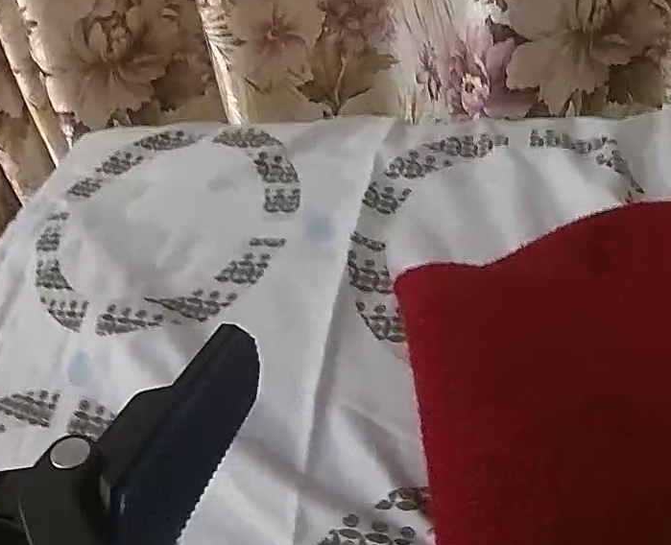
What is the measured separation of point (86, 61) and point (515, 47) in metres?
0.40

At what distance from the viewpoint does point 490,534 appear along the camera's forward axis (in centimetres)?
15.4

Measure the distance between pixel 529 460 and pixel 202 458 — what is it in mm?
105

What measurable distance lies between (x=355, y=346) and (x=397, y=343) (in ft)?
0.06

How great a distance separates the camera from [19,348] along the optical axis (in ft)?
0.93

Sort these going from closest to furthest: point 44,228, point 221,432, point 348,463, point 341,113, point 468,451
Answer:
1. point 221,432
2. point 468,451
3. point 348,463
4. point 44,228
5. point 341,113

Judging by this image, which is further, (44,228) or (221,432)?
(44,228)

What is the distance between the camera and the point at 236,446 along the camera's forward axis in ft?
0.73

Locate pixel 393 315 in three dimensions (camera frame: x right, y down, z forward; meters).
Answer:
(0.024, 0.018, 0.254)

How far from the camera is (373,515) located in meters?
0.19

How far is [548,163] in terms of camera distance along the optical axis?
29.4 centimetres

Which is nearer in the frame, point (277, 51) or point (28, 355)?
point (28, 355)

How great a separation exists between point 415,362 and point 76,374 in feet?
0.54

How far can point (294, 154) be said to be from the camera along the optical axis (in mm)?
346

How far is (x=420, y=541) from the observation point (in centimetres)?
18.4

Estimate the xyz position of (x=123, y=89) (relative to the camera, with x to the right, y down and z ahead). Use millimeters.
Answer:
(-226, -173, 563)

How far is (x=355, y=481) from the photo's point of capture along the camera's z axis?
0.20m

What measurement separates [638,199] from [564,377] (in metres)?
0.13

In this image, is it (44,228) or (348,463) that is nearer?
(348,463)

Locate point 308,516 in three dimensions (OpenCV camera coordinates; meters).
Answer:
(-0.014, 0.086, 0.199)

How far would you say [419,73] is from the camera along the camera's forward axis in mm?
529

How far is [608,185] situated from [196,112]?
50.7 centimetres

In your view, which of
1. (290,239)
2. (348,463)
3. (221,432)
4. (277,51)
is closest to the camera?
(221,432)
